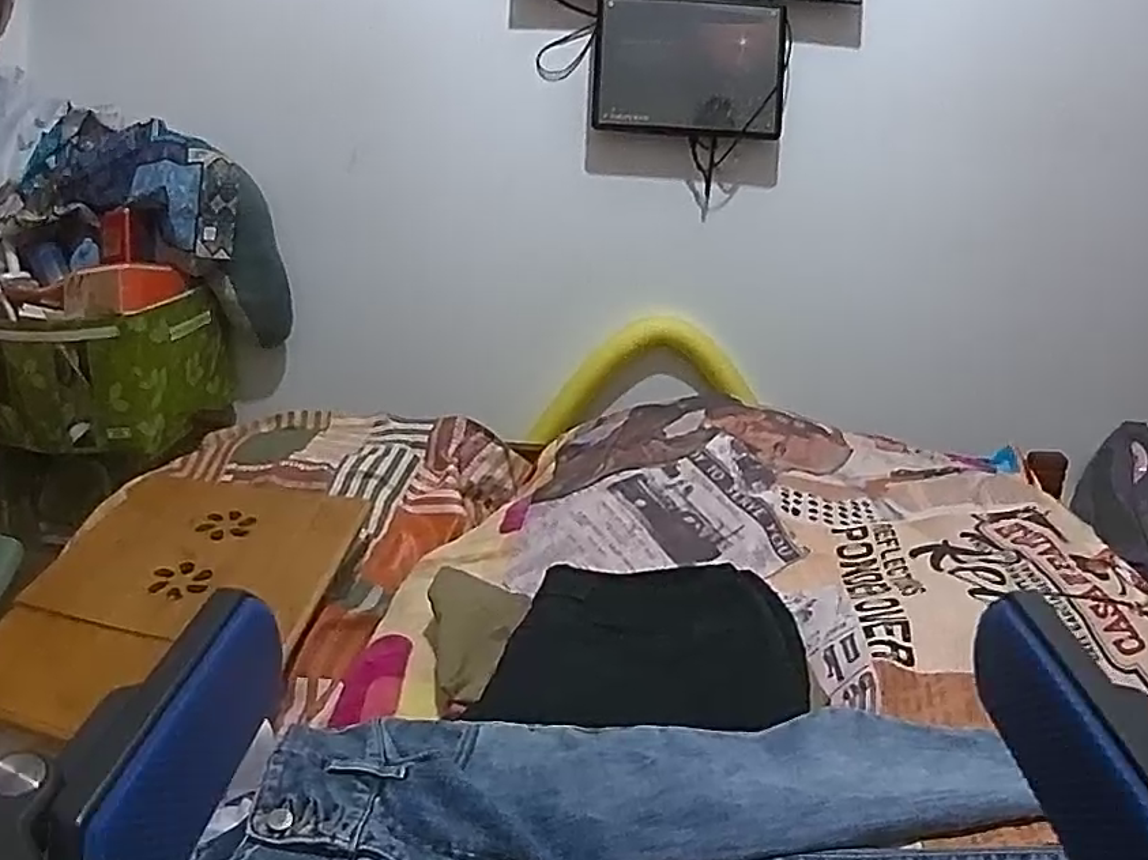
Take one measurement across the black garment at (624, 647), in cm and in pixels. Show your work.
True size ≈ 23.5 cm
Opposite edges: (504, 647), (802, 647)
Apparent size = 802 - 504 = 298 px
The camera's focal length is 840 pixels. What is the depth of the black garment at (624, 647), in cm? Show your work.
Depth = focal length * true size / apparent size = 840 * 23.5 / 298 = 66.2 cm
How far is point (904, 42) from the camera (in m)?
1.694
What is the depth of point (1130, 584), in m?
0.742
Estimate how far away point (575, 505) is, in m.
0.958
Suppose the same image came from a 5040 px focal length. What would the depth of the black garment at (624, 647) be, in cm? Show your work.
Depth = focal length * true size / apparent size = 5040 * 23.5 / 298 = 397.4 cm
